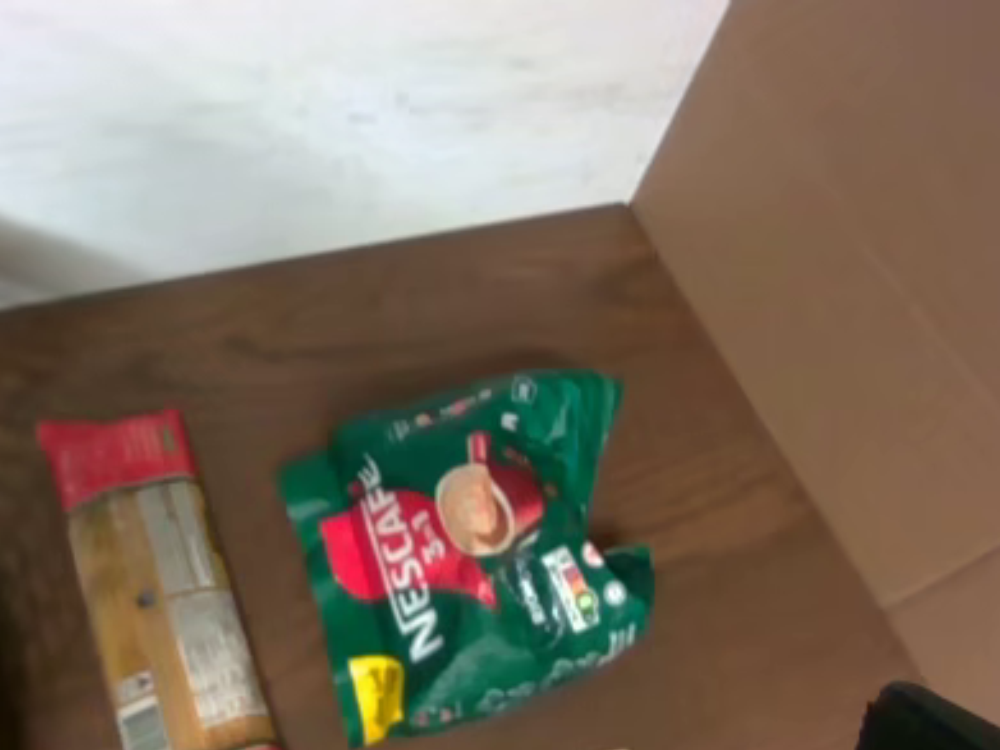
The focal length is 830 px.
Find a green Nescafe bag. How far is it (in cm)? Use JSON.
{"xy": [479, 605], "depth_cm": 47.0}
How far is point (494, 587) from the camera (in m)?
0.470
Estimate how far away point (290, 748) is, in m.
0.500
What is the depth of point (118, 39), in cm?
47.7
